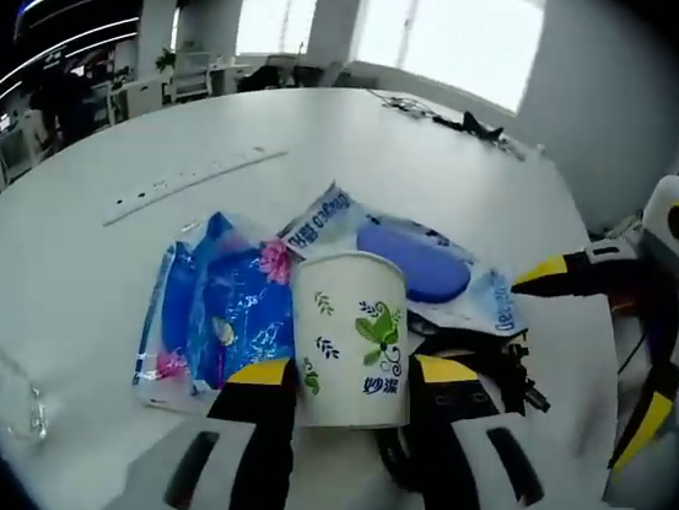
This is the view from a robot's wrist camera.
the point at <533, 223>-the point at <305, 272> closer to camera:
the point at <305, 272>
d(the point at <305, 272>, the point at <429, 372>):
7 centimetres
front-most of the point at <227, 357>, the point at <381, 109>:
the point at <227, 357>
the point at <429, 372> z distance from camera:
9 centimetres
camera depth of the point at <203, 154>:
35 centimetres
the point at <429, 73> depth from viewpoint:
182 centimetres
